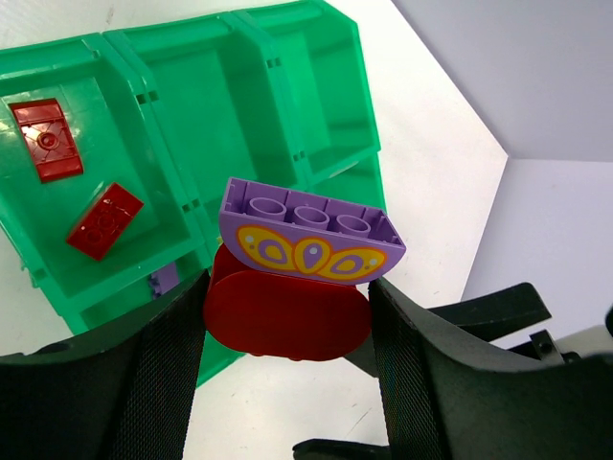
The surface at (329,431) nearer to the lens than the surface at (400,350)? No.
At which pixel can you see a purple brick, and how far away, in mm? Don't guess: give none if it isn't shown. (308,235), 116 mm
Locate a green tray with one point. Don't guess: give none if it isn't shown. (320,90)
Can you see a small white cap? No.
Find the counter and give the pixel. Don't guess: give none if it isn't shown. (436,163)
Which has the larger depth value, the surface at (171,354) or the surface at (202,144)? surface at (202,144)
